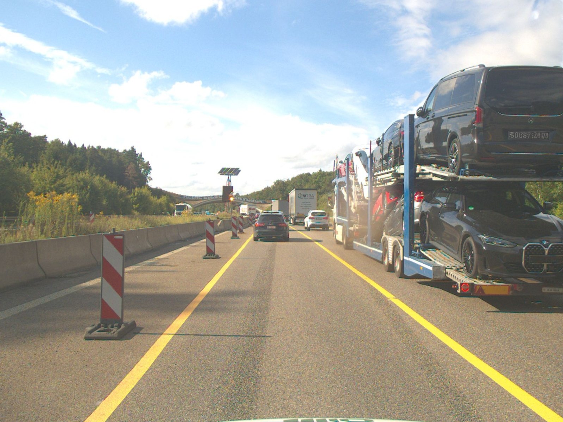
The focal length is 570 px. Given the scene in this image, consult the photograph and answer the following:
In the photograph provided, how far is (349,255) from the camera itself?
65.8 ft

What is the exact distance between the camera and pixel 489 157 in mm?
8850

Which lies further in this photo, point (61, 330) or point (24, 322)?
point (24, 322)

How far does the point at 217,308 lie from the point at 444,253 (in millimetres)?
4831

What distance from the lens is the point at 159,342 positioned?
6695 mm

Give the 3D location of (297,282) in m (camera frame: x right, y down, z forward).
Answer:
(0.36, 1.47, 12.33)

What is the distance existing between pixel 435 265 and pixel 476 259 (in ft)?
4.25

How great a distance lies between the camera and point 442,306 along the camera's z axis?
9.16 meters

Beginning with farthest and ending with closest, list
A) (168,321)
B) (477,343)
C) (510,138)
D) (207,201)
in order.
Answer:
(207,201), (510,138), (168,321), (477,343)

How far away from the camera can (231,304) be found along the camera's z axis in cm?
948

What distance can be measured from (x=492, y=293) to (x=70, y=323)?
5.99m

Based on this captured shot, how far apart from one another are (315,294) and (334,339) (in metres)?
3.73

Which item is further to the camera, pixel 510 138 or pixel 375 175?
pixel 375 175

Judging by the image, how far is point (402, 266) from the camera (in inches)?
517

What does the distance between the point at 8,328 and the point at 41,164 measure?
232ft

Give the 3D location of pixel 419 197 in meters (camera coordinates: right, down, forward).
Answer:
(2.89, -0.26, 11.75)

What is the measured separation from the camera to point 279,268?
15484mm

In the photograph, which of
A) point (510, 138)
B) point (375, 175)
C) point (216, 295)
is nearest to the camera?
point (510, 138)

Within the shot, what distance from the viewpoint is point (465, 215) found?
993 centimetres

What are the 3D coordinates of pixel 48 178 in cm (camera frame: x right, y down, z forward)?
(-2850, -383, 7031)

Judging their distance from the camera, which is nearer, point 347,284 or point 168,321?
point 168,321

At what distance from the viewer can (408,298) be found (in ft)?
32.3

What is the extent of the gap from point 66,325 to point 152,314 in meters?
1.60
